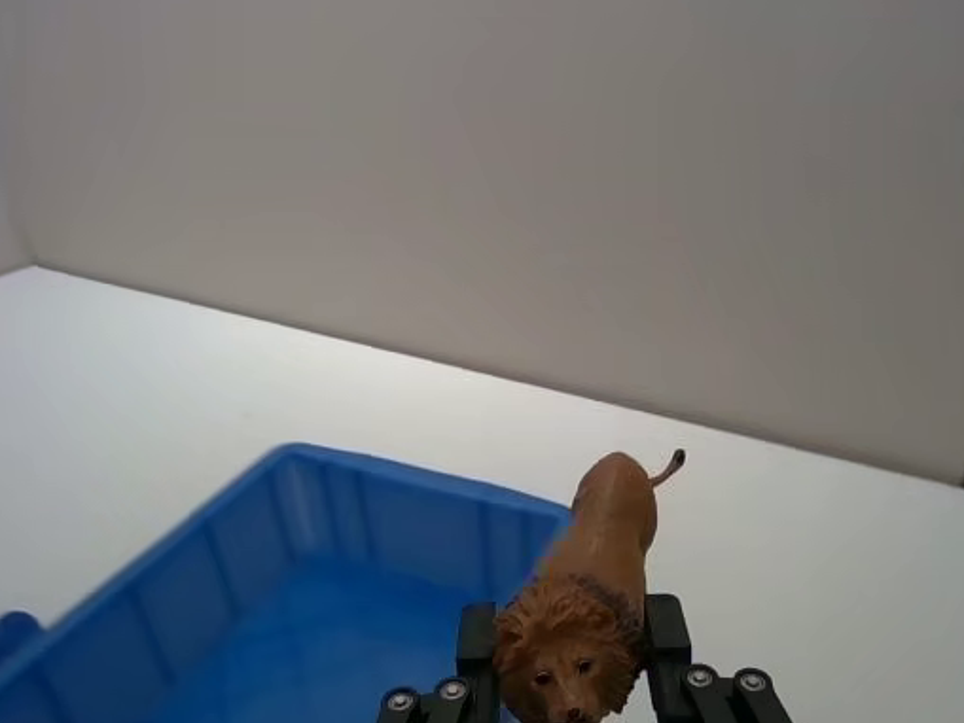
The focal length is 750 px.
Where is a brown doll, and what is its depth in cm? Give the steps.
Location: (601, 549)
Opposite edges: (523, 586), (643, 611)
Size in pixels = √((643 - 523)² + (611 - 586)²) = 123 px
Actual size ≈ 2.6 cm
Distance = focal length × actual size / size in pixels = 750 × 2.6 / 123 = 15.9 cm
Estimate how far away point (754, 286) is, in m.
0.501
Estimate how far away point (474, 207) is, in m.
0.564
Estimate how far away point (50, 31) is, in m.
0.655
